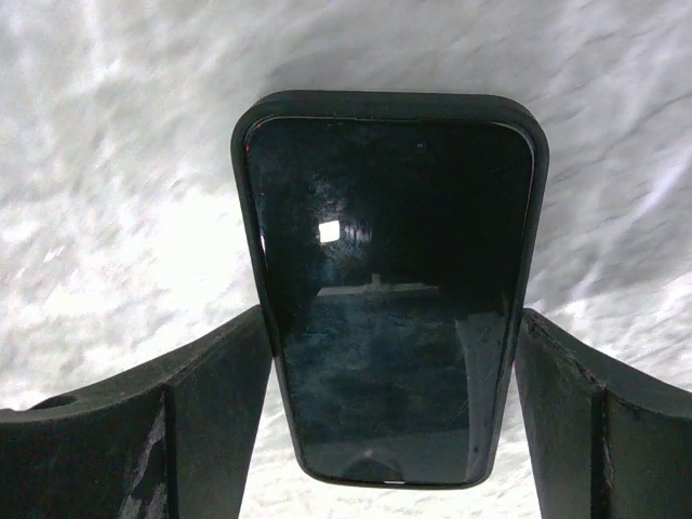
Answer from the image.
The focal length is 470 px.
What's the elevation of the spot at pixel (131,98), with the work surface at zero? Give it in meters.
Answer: 0.000
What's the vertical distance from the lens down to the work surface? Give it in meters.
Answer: 0.117
